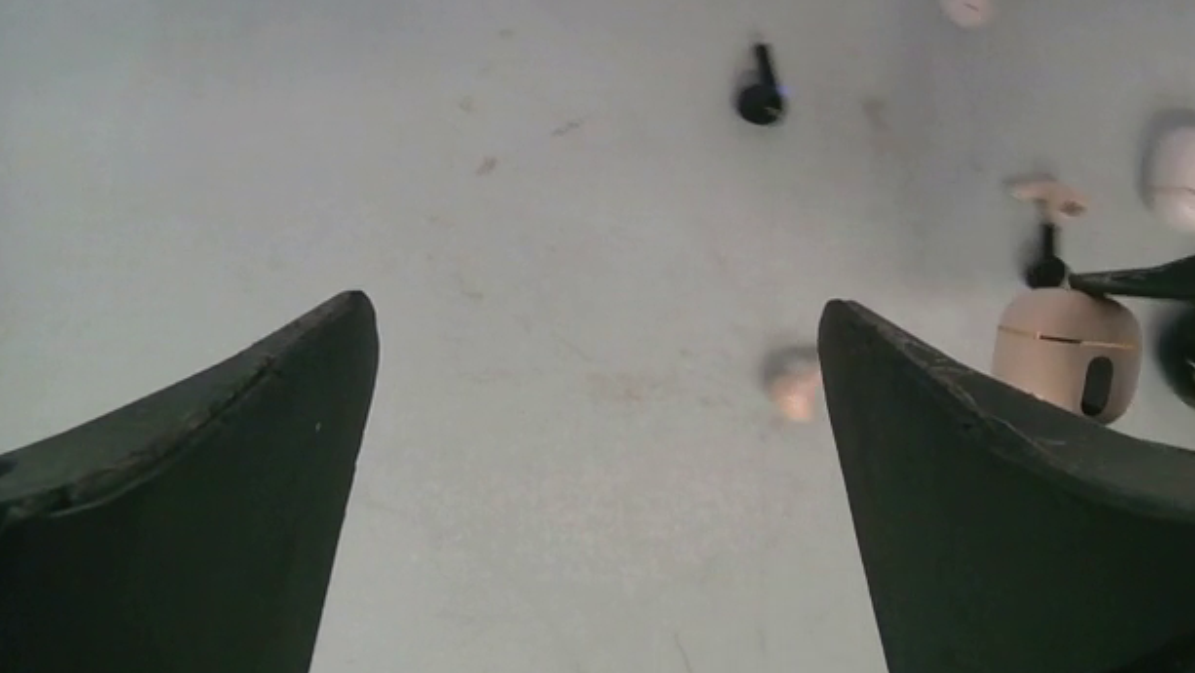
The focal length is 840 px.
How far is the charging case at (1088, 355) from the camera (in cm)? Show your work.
Real size ~ 4.7 cm
Edge pixels: (999, 326), (1137, 372)
Size in the image = sqrt((1137 - 999)**2 + (372 - 326)**2) = 145 px
Depth = focal length * real size / size in the image = 840 * 4.7 / 145 = 27.2 cm
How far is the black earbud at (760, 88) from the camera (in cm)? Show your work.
Real size ~ 3.0 cm
Edge pixels: (760, 43), (760, 123)
Size in the image = 123 - 43 = 80 px
Depth = focal length * real size / size in the image = 840 * 3.0 / 80 = 31.5 cm
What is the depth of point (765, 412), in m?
0.317
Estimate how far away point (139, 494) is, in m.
0.079
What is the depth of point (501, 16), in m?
0.283
